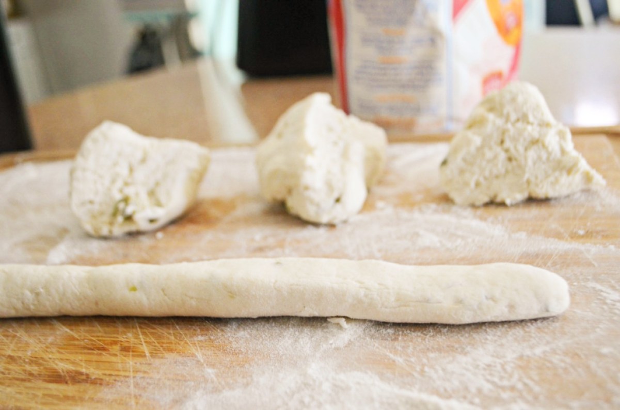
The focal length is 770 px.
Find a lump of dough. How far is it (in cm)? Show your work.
Position in the image: (514, 152)
Edges: (448, 154), (579, 153)
Apparent size = sqrt((579 - 448)^2 + (154 - 153)^2) = 131 px
Actual size ≈ 7.3 cm
Distance = focal length * actual size / apparent size = 770 * 7.3 / 131 = 42.9 cm
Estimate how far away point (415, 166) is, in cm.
47.4
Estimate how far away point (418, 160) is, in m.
0.48
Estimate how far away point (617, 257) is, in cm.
39.3
